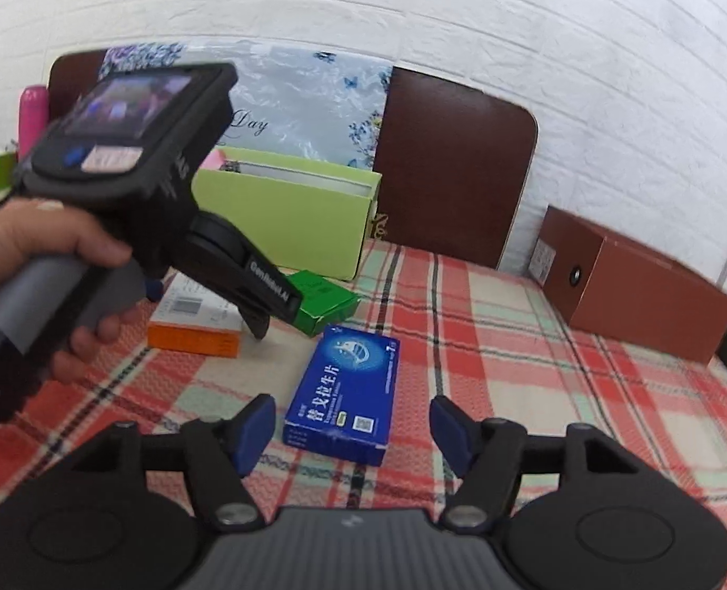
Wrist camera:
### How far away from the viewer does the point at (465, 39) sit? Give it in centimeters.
Approximately 45.2 centimeters.

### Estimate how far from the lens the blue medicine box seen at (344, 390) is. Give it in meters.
Approximately 0.226 meters.

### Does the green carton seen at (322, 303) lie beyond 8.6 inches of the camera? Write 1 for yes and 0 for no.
1

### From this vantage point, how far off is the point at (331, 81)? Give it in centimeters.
Approximately 47.5 centimeters.

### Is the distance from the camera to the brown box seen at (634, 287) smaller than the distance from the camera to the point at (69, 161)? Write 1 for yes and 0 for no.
0

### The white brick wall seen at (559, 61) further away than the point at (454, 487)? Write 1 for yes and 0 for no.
1

